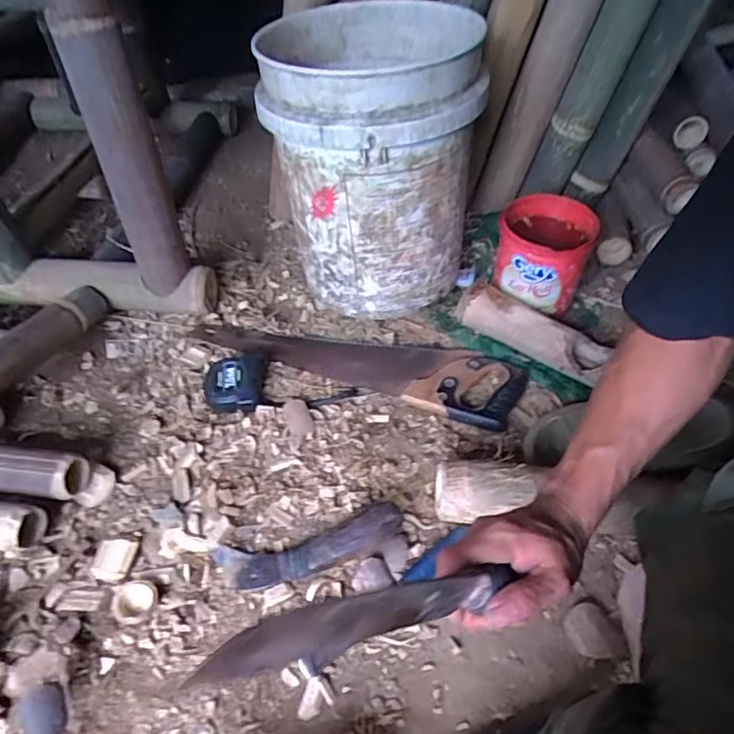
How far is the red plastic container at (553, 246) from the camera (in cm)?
88.7
